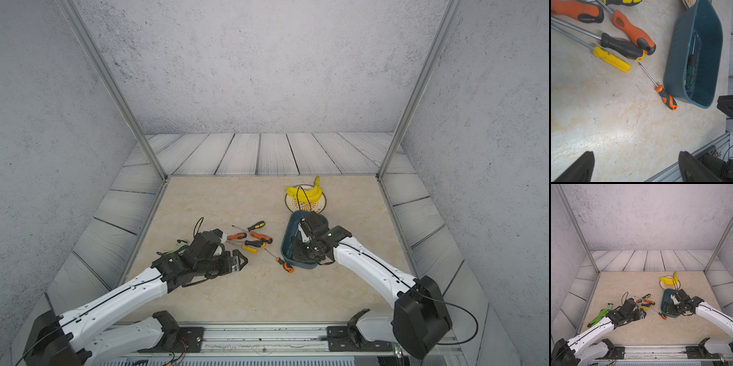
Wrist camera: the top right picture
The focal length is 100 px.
Input: Okay so which is closer to the fingers, the small orange-and-black screwdriver at pixel (666, 97) or the teal storage box at pixel (681, 47)?
Output: small orange-and-black screwdriver
